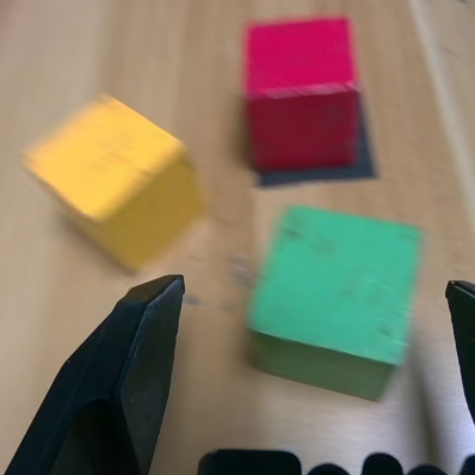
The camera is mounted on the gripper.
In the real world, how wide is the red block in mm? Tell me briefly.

The physical width of the red block comes out to 38 millimetres.

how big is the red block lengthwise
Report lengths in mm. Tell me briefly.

From one end to the other, the red block is roughly 54 millimetres.

